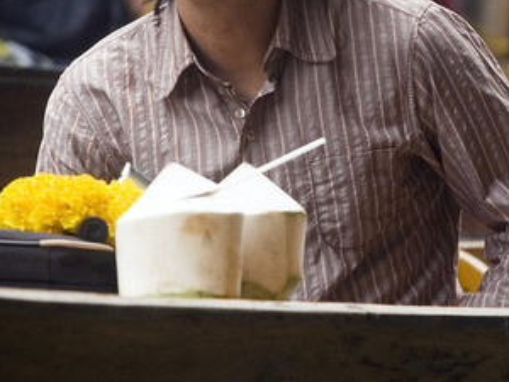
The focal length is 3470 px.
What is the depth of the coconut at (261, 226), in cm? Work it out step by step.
Endpoints: (246, 163), (282, 301)
Actual span ≈ 19.8 cm
Span in the image = √((282 − 246)² + (301 − 163)²) = 143 px
Depth = focal length × actual span / span in the image = 3470 × 19.8 / 143 = 480.5 cm
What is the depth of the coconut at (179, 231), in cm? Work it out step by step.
Endpoints: (177, 163), (177, 297)
Actual span ≈ 18.1 cm
Span in the image = 297 − 163 = 134 px
Depth = focal length × actual span / span in the image = 3470 × 18.1 / 134 = 468.7 cm
